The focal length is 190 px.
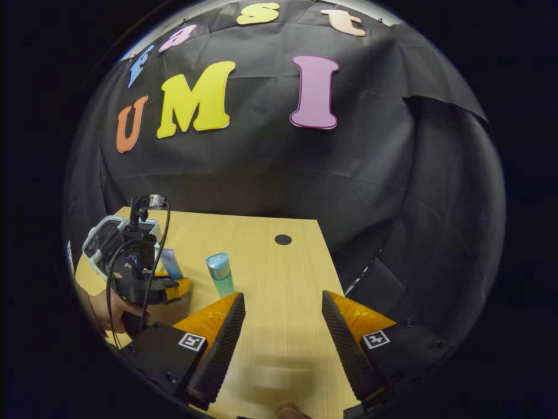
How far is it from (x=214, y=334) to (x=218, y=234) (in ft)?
1.757

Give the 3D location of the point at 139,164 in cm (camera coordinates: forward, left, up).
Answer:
(61.0, 62.1, 22.8)

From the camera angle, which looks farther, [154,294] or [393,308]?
[393,308]

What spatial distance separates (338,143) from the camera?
579 millimetres

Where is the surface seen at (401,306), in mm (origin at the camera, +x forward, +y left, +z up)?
(615, -590, -531)

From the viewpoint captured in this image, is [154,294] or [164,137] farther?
[164,137]

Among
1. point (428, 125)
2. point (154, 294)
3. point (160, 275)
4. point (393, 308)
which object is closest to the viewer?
point (154, 294)

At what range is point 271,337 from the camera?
0.895 feet

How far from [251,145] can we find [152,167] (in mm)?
446

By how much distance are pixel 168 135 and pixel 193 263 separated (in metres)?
0.540

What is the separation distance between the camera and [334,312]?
10.4cm

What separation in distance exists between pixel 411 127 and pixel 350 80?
0.332 metres

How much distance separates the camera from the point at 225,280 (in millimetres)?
289

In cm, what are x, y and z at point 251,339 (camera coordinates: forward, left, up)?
(26.5, 5.7, -28.3)

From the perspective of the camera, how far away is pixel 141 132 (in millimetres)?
541

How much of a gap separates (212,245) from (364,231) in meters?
0.629

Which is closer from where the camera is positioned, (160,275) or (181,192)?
(160,275)

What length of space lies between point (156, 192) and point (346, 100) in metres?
0.869

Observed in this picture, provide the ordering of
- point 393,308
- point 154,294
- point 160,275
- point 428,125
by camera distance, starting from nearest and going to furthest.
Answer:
point 154,294 → point 160,275 → point 428,125 → point 393,308

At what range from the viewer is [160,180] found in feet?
2.129

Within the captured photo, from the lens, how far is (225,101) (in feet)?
1.638

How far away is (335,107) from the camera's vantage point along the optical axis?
51.0 centimetres

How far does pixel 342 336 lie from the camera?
0.264ft
